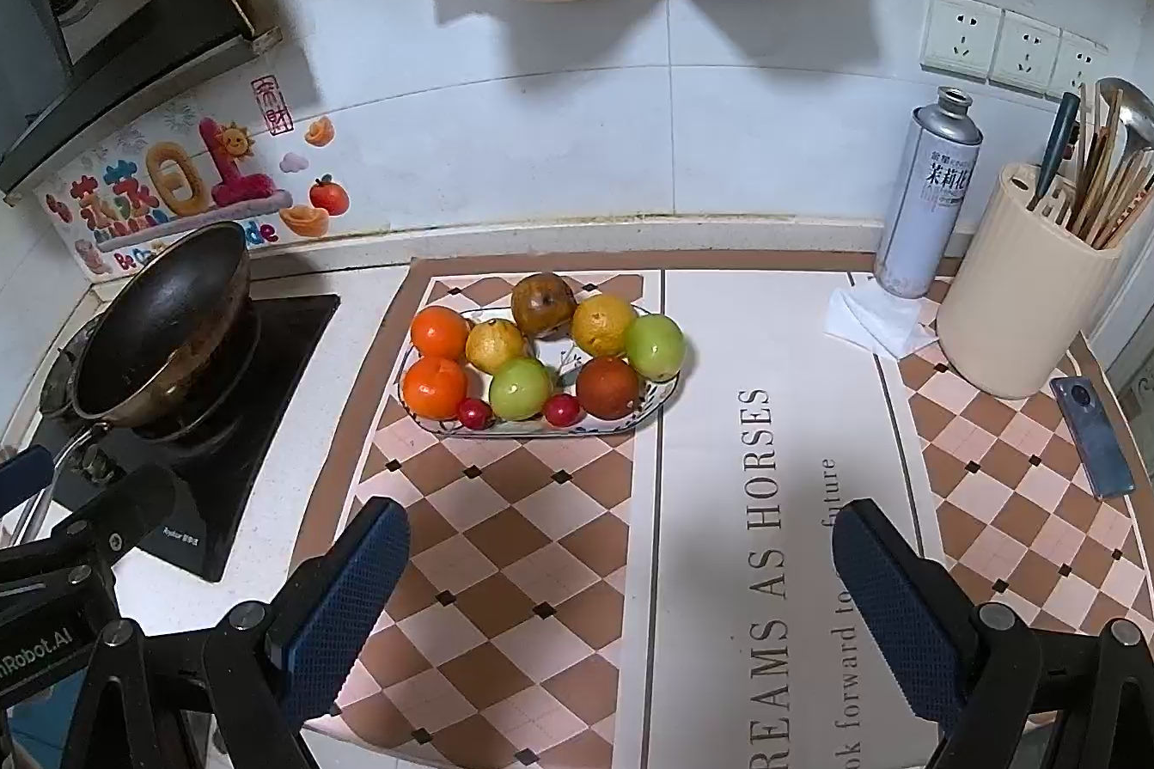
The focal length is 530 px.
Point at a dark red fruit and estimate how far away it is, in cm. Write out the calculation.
Location: (607, 387)
Opposite edges: (580, 369), (635, 406)
Span in the image = sqrt((635 - 580)^2 + (406 - 369)^2) = 66 px
True span ≈ 5.5 cm
Distance from the camera = focal length * true span / span in the image = 530 * 5.5 / 66 = 44.2 cm
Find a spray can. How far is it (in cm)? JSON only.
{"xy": [928, 190], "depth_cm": 44.8}
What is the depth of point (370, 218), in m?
0.62
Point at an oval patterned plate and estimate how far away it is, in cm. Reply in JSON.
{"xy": [666, 390], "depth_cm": 46.4}
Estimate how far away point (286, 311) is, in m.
0.62
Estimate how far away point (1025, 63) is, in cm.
37.7
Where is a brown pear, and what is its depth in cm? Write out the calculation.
Location: (543, 306)
Opposite edges: (512, 312), (575, 298)
Span in the image = sqrt((575 - 512)^2 + (312 - 298)^2) = 65 px
True span ≈ 6.0 cm
Distance from the camera = focal length * true span / span in the image = 530 * 6.0 / 65 = 48.9 cm
